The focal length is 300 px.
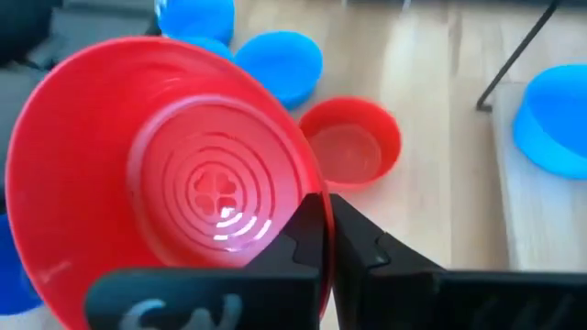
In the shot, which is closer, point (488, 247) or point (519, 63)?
point (488, 247)

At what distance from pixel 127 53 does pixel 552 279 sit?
0.426 ft

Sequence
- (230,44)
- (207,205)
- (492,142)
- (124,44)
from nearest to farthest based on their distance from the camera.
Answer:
(124,44) → (207,205) → (492,142) → (230,44)

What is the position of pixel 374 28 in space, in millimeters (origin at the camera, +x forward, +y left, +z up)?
(547, -149, 253)

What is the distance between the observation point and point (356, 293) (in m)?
0.067

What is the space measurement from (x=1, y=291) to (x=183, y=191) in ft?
1.061

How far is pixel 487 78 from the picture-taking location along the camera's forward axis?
1.517 ft

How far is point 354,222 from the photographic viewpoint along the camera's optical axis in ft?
0.267

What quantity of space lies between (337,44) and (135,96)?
0.468 m

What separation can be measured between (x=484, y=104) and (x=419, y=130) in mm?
109

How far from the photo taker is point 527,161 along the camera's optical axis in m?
0.333

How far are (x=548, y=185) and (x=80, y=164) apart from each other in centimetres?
41.4

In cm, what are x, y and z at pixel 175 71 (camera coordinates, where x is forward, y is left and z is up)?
(11.8, 4.8, 3.7)

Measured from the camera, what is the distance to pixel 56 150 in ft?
0.412

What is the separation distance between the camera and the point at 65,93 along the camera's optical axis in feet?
0.379

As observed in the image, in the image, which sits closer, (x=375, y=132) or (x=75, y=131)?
(x=75, y=131)

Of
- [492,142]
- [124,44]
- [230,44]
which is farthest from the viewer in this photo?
[230,44]

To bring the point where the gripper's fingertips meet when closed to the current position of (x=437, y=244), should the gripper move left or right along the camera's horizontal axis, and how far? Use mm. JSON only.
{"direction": "right", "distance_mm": 152}

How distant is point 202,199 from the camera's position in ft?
0.468

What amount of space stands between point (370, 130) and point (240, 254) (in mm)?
314

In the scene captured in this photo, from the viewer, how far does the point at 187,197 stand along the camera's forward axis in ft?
0.471

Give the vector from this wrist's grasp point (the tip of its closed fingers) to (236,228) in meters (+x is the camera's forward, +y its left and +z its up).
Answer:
(0.035, 0.039, -0.013)

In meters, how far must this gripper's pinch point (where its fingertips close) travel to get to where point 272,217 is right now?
0.037

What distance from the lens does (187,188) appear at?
142mm

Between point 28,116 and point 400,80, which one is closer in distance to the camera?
point 28,116

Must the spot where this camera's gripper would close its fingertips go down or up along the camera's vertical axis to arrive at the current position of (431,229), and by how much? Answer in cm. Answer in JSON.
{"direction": "down", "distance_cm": 5.7}

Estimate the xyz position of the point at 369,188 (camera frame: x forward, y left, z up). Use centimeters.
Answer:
(37.7, -9.5, -3.0)
